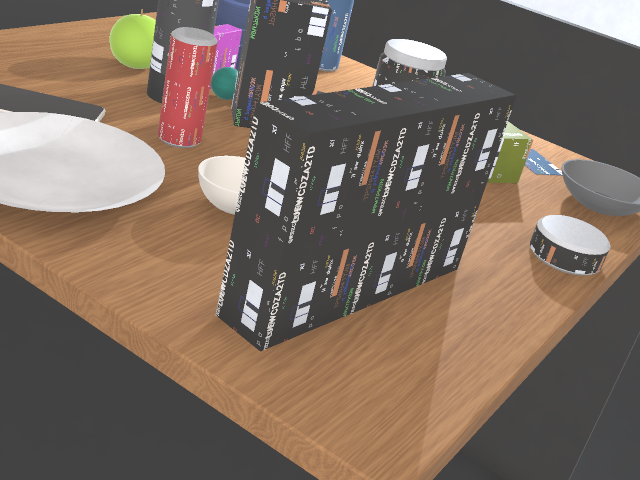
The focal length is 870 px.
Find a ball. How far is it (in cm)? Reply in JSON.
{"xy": [224, 82], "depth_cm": 117.8}
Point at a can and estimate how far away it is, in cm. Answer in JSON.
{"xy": [187, 87], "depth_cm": 99.6}
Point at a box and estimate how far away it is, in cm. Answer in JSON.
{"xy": [356, 199], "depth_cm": 71.2}
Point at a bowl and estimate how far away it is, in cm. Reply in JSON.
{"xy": [604, 185], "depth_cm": 120.3}
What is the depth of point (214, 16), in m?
1.116
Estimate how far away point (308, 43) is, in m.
1.091
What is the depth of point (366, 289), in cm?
79.7
